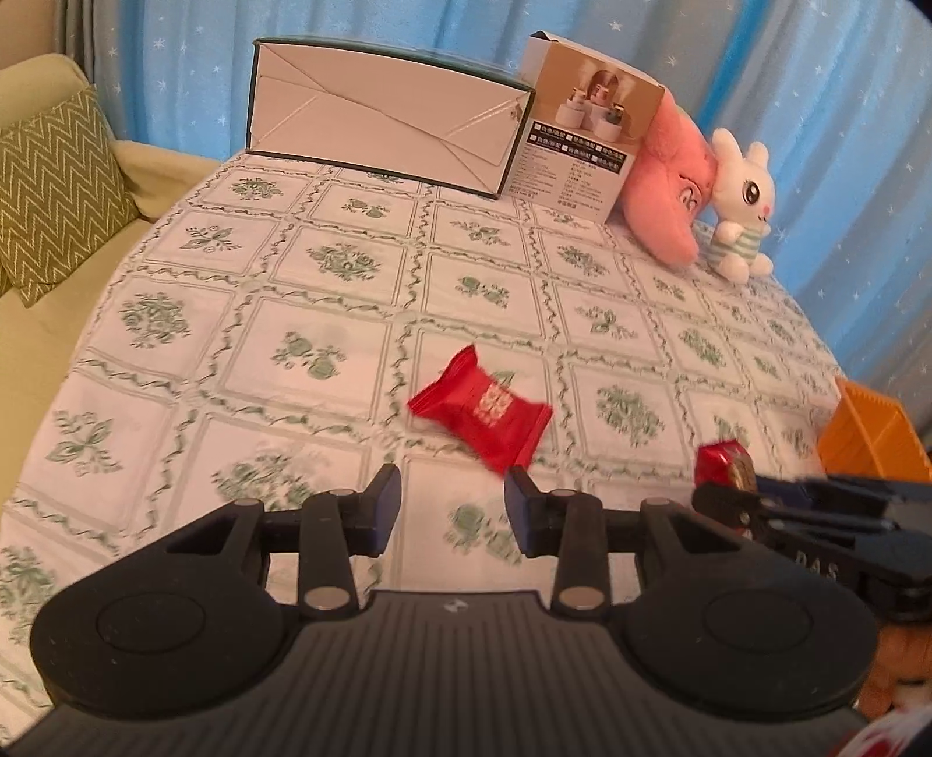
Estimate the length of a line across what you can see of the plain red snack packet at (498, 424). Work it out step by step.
Physical size ≈ 6.3 cm
Endpoints: (438, 376), (534, 453)
Size in the image = √((534 − 438)² + (453 − 376)²) = 123 px
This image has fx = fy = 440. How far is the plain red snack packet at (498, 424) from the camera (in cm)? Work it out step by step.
Depth = focal length × physical size / size in the image = 440 × 6.3 / 123 = 22.5 cm
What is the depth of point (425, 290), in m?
0.297
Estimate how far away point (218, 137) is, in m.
0.807
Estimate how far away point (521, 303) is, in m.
0.316
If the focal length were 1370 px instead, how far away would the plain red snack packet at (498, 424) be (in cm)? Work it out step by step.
Depth = focal length × physical size / size in the image = 1370 × 6.3 / 123 = 70.2 cm
